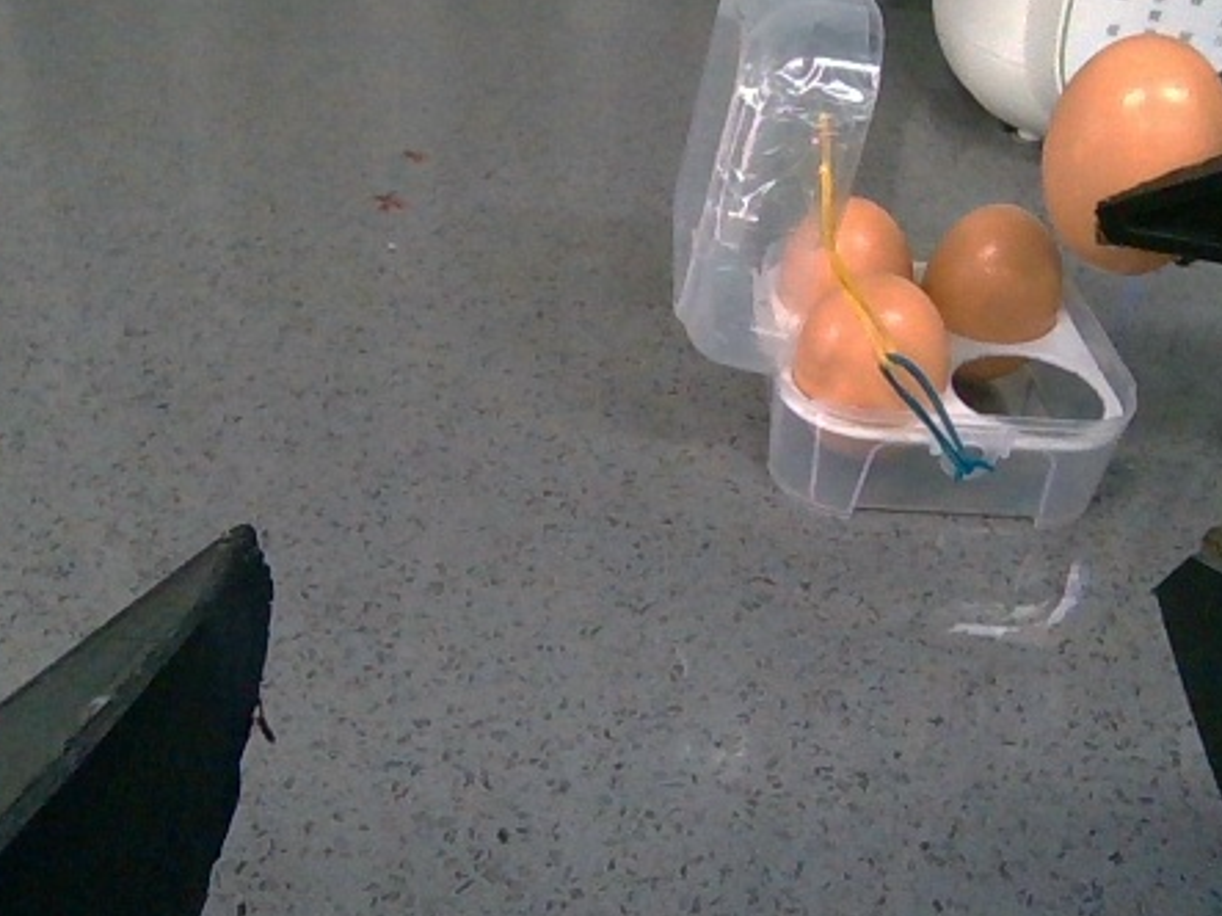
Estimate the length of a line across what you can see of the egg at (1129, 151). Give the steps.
Actual size: about 5.3 cm
Endpoints: (1074, 251), (1189, 46)
Apparent size = sqrt((1189 - 1074)^2 + (251 - 46)^2) = 235 px
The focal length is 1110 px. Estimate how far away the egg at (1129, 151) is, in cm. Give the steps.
Distance = focal length * actual size / apparent size = 1110 * 5.3 / 235 = 25.0 cm
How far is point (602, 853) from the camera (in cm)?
22.0
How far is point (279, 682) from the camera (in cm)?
25.2
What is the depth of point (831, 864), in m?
0.221
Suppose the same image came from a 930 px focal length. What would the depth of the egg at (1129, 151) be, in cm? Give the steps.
Distance = focal length * actual size / apparent size = 930 * 5.3 / 235 = 21.0 cm
